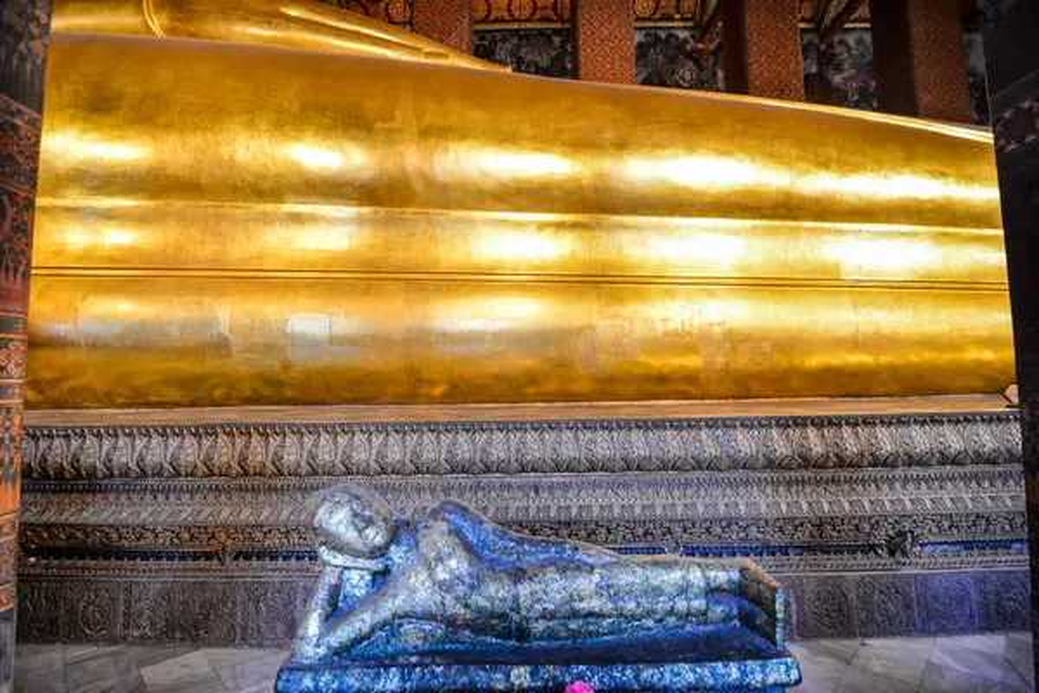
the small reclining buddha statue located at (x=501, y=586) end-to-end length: 1.05 meters
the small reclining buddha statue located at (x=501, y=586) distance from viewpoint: 1.96 meters
